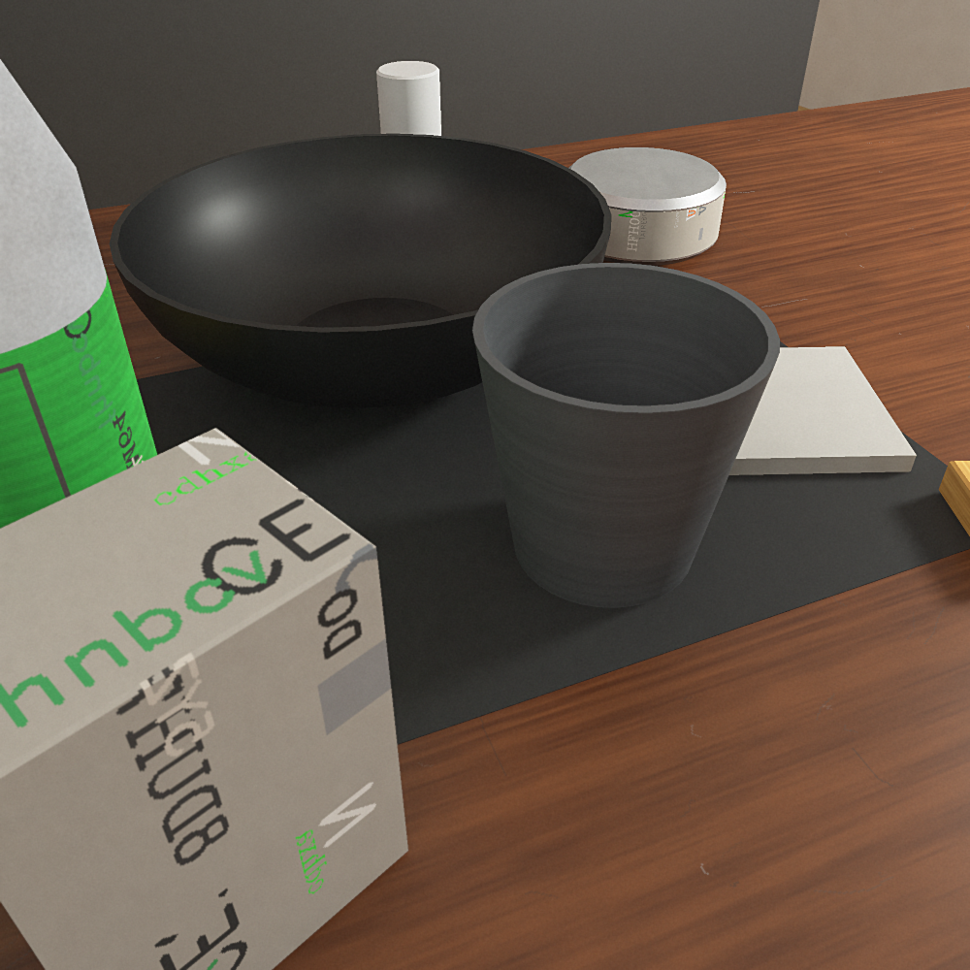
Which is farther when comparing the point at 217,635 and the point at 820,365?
the point at 820,365

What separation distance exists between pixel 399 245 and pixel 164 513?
1.032 feet

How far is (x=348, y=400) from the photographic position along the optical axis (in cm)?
32.8

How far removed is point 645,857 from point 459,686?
69 millimetres

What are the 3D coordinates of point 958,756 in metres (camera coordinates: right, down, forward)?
(0.124, 0.071, 0.242)

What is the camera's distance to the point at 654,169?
486 mm

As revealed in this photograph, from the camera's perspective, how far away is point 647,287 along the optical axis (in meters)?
0.289

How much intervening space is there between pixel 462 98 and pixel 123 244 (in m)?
0.541

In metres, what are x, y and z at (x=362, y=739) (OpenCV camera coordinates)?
(-0.025, 0.051, 0.184)

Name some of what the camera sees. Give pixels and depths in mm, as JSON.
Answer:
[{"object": "can", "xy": [656, 203], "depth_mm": 453}, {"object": "bowl", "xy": [349, 259], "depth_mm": 452}]

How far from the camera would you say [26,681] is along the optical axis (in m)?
0.136

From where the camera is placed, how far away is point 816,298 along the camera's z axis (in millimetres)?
446

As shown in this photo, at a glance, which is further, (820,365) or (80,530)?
(820,365)

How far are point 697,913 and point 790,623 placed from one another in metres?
0.099

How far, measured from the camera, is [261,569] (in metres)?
0.154

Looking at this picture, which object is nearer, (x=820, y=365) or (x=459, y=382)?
(x=459, y=382)

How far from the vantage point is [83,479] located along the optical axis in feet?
0.676

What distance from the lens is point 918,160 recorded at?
0.595 metres
